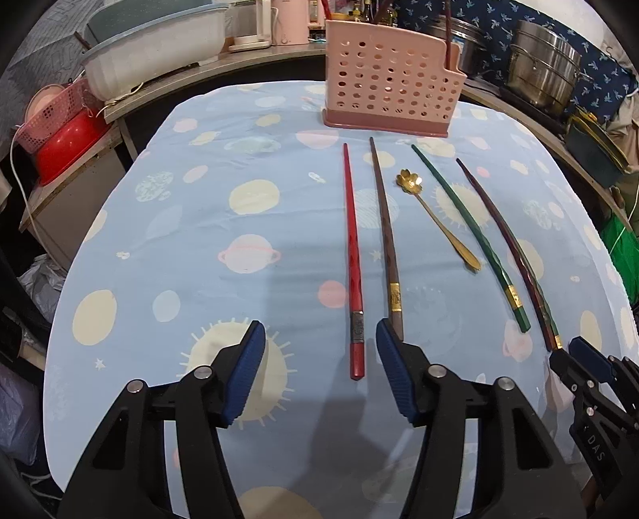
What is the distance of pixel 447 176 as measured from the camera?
0.238 metres

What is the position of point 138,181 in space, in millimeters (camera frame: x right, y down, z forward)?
(-222, -95, 233)

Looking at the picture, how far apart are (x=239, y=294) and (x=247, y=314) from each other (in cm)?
1.6

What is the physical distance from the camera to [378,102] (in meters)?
0.261

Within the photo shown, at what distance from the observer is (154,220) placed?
0.644 feet

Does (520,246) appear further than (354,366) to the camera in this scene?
Yes

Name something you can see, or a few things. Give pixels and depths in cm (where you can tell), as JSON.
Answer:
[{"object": "table", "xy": [178, 239], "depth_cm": 18.3}, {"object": "gold flower spoon", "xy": [435, 217], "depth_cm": 20.0}, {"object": "brown chopstick", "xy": [385, 234], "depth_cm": 18.4}, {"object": "dark red chopstick", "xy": [516, 253], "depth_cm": 17.7}, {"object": "red bowl", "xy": [66, 138]}, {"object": "green chopstick", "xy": [477, 231], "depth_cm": 18.8}]

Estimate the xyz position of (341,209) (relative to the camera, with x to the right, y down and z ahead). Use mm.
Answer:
(19, -42, 202)

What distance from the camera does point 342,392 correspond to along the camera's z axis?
12.2cm

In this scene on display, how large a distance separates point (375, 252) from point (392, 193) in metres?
0.072

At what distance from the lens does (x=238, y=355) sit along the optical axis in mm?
88

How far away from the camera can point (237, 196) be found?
8.30 inches

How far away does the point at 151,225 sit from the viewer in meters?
0.193

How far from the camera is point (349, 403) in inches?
4.64

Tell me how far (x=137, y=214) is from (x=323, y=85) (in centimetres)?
38.8

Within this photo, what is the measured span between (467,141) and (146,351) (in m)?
0.445

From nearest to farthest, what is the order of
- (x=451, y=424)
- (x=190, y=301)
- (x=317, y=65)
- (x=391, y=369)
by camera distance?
(x=451, y=424) < (x=391, y=369) < (x=190, y=301) < (x=317, y=65)

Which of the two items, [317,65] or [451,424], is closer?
[451,424]
